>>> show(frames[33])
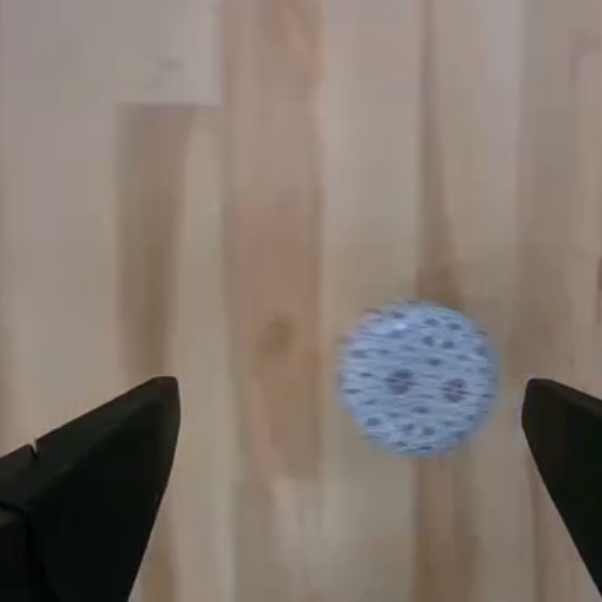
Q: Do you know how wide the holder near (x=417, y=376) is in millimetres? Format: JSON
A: {"value_mm": 65}
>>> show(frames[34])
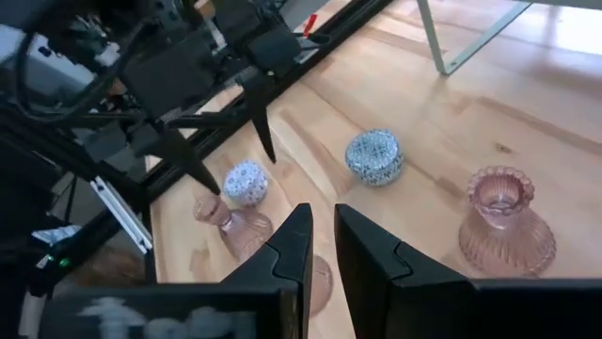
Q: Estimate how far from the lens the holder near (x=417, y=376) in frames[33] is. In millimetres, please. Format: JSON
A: {"value_mm": 219}
